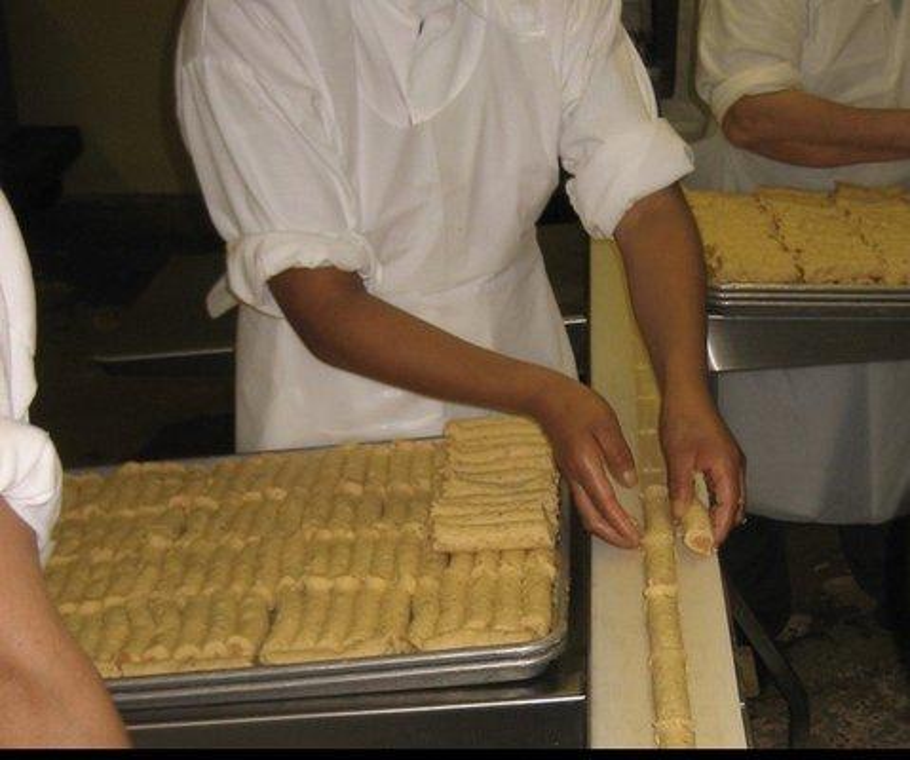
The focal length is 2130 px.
estimated depth of the point at (641, 118): 225 centimeters
depth to the metal baking tray at (363, 669): 177 centimeters
depth of the pale dough roll at (492, 536): 191 centimeters
